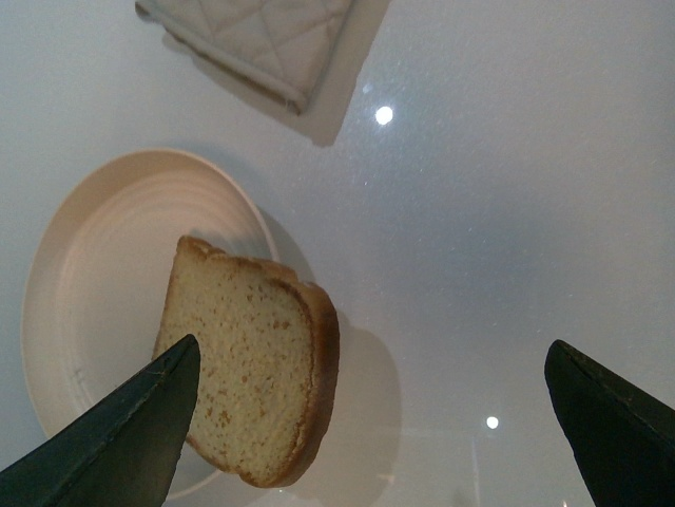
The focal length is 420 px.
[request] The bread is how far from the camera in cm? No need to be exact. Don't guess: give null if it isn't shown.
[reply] ~21 cm
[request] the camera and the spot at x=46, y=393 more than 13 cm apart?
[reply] yes
